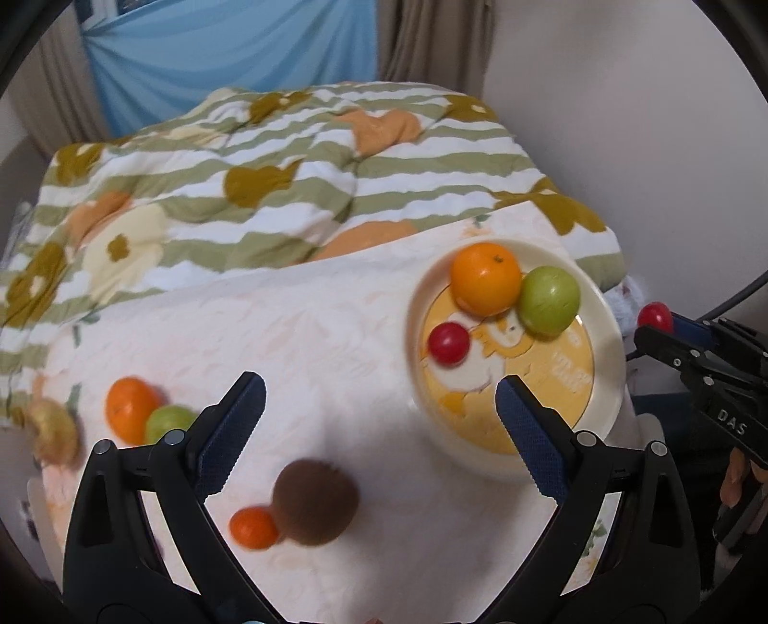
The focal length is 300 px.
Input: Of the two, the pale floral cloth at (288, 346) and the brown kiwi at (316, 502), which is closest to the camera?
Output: The brown kiwi is closer to the camera.
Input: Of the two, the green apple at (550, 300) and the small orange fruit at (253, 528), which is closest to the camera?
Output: The small orange fruit is closer to the camera.
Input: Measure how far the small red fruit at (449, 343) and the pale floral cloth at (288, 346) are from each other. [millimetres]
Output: 123mm or so.
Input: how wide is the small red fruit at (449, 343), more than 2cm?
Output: Yes
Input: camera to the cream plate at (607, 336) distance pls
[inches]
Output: 8.0in, roughly.
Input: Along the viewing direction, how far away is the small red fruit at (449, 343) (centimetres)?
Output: It's 19.7cm away.
